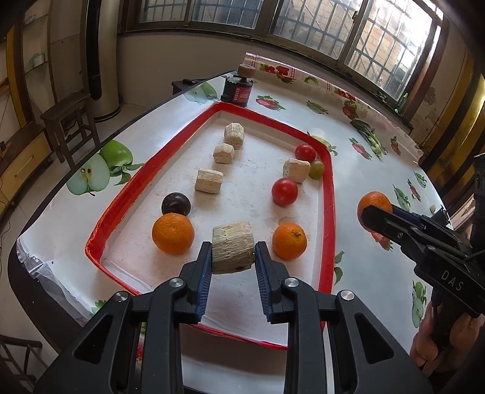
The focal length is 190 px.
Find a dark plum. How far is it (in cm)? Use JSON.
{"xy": [175, 204], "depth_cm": 16.4}
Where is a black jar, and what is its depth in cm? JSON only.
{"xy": [236, 90], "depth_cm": 33.0}
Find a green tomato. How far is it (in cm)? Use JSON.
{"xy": [317, 169], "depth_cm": 25.5}
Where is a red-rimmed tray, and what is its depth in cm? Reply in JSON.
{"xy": [328, 194], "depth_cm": 22.3}
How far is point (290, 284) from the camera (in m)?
0.077
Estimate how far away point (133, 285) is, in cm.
13.0
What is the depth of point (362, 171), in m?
0.330
